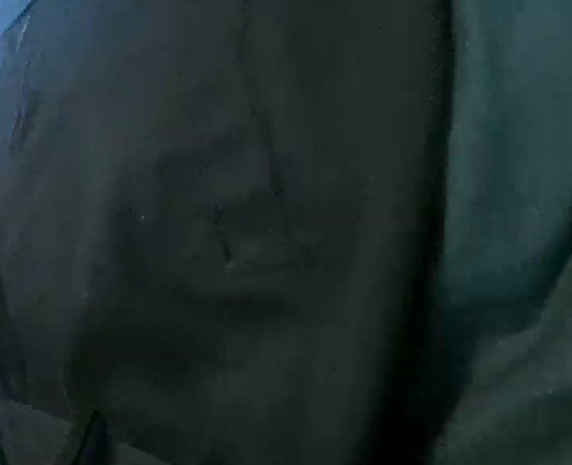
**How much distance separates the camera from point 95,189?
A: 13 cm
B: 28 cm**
A

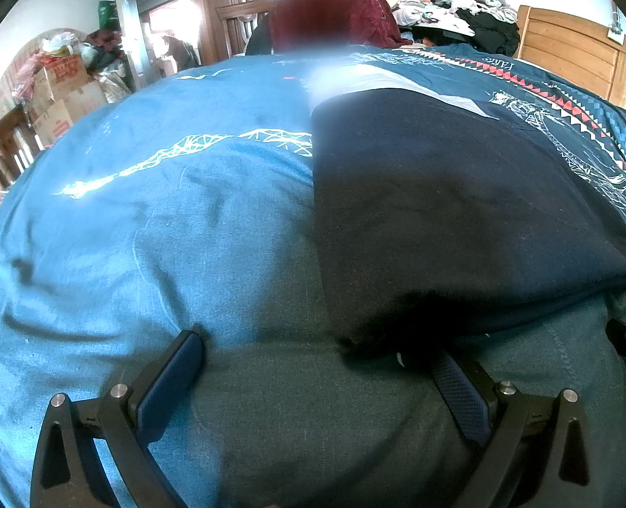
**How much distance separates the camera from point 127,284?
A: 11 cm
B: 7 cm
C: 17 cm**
A

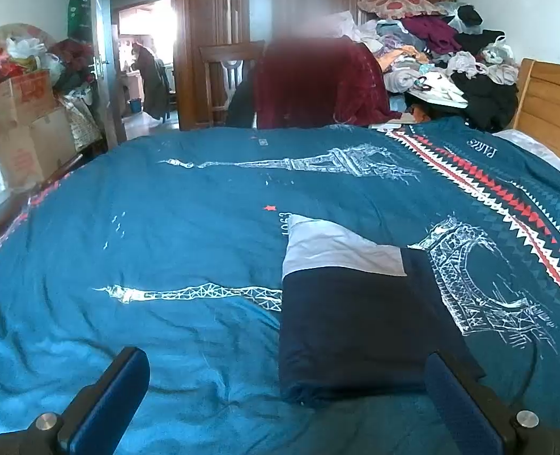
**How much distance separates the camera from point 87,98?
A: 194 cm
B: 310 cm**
A

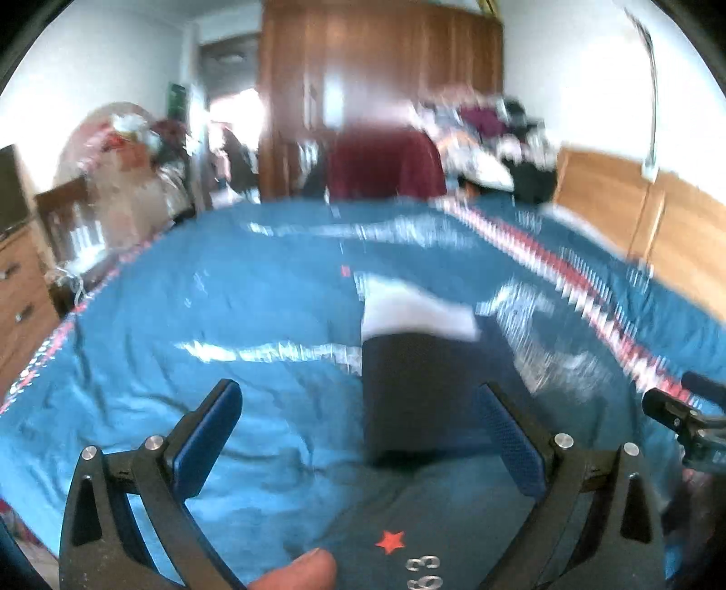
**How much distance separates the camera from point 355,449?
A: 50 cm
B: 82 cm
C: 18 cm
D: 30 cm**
D

